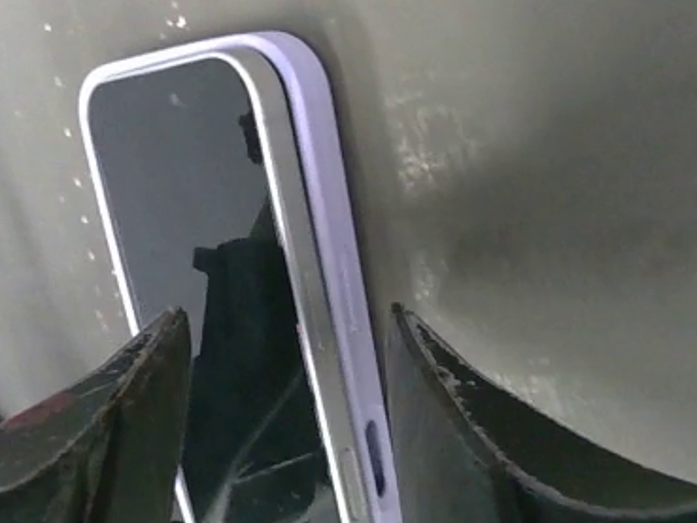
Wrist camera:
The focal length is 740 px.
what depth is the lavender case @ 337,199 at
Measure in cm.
15.8 cm.

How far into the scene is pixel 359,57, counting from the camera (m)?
0.148 m.

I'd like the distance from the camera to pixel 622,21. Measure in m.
0.118 m.

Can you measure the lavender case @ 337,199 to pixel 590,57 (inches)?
2.3 in.

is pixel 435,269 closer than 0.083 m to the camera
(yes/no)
No.

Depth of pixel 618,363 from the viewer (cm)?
13.9 cm.

